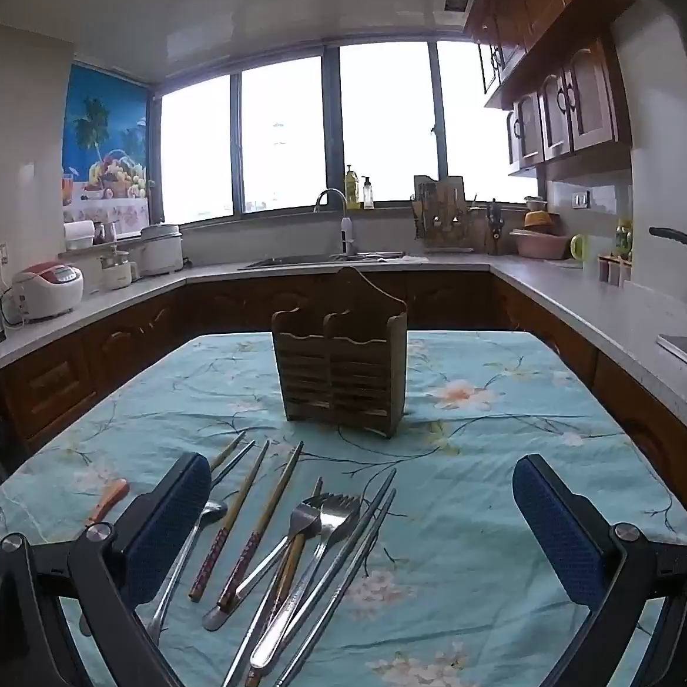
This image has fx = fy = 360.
Trimming a strip off just one side edge, which side, left or right, would you crop to cut out the pale wooden handle at (116, 489) but keep the thin metal utensil handle at (318, 627)?
1) left
2) right
-> 1
Suppose the gripper picks items starting from the bottom of the frame and working up. Which of the thin metal utensil handle at (318, 627) or the pale wooden handle at (116, 489) does it pick first?
1) the thin metal utensil handle
2) the pale wooden handle
-> 1
